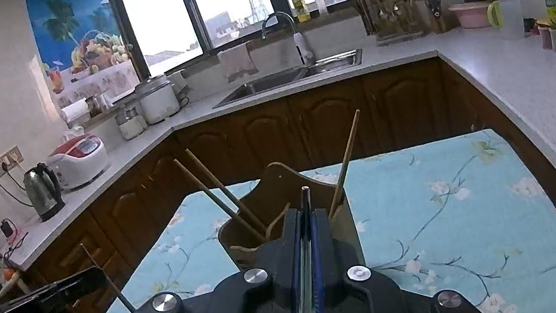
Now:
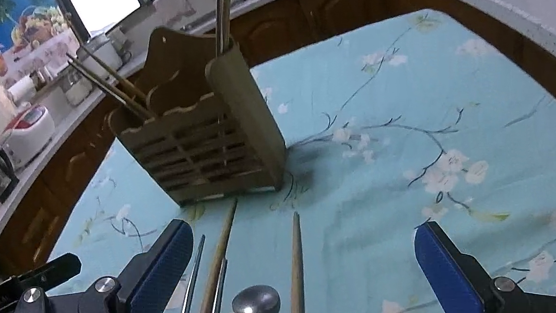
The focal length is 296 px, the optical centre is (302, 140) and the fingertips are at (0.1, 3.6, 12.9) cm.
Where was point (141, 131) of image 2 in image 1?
[251, 251]
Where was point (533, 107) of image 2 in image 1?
out of view
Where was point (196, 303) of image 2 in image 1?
out of view
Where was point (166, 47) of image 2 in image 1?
[281, 182]
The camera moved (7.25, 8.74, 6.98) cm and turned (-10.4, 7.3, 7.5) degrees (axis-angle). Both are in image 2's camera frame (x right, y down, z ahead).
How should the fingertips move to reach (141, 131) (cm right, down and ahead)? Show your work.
In image 1: (251, 251)
Lens distortion: too large to triangulate
Depth by eye ≈ 25.9 cm
Right of the camera ≈ -15.7 cm
Down from the camera ≈ -0.8 cm
Offset = (right, down, depth) − fingertips = (-15.7, -0.8, 25.9) − (0.1, 3.6, 12.9) = (-15.8, -4.4, 13.0) cm
Is that point where the fingertips would close? no
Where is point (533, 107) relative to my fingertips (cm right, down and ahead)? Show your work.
In image 1: out of view, so can't triangulate
Depth by eye ≈ 22.3 cm
Right of the camera ≈ 22.7 cm
Down from the camera ≈ -3.2 cm
Offset = (right, down, depth) − fingertips = (22.7, -3.2, 22.3) − (0.1, 3.6, 12.9) = (22.6, -6.8, 9.4) cm
Is that point where the fingertips would close? no
